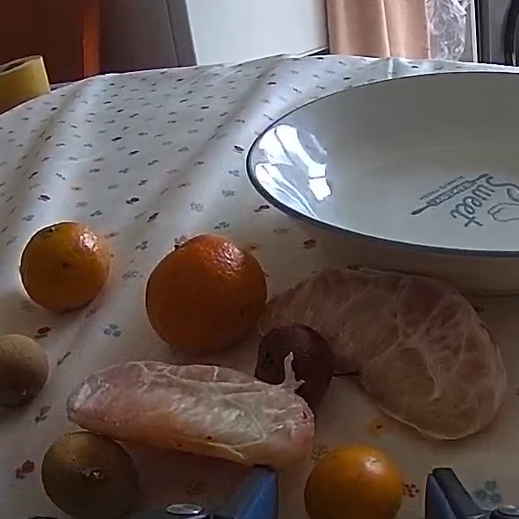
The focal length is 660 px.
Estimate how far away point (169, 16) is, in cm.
104.2
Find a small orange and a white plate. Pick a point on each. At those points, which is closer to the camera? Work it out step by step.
Small orange: at (352, 492), depth: about 15.8 cm
White plate: at (298, 140), depth: about 32.0 cm
Compare the depths: 15.8 < 32.0
Closer to the camera: small orange
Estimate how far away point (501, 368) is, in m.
0.20
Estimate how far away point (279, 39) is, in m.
1.19
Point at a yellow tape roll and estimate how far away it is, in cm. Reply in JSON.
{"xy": [10, 83], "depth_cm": 56.4}
